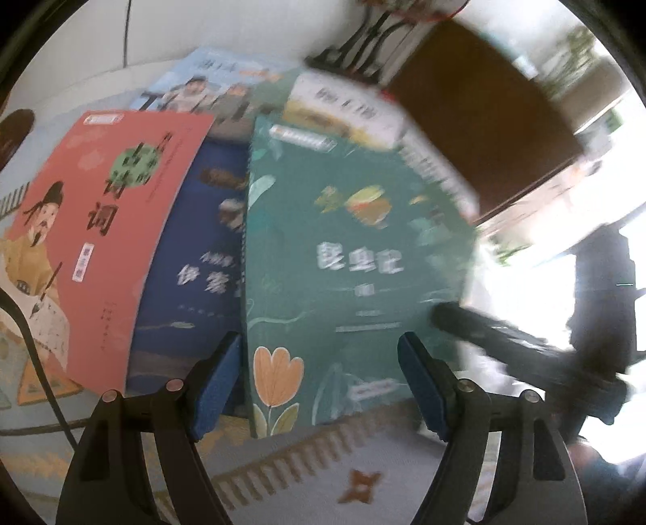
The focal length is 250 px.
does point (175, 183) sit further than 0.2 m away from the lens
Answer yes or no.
no
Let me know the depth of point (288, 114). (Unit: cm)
Point (288, 114) sits about 21.6 cm away.
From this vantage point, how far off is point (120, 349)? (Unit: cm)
Somewhere near 10.4 cm.
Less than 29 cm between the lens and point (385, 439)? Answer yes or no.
yes
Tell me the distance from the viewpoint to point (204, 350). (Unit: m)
Its depth is about 0.127 m.
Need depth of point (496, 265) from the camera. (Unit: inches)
About 12.4 in.
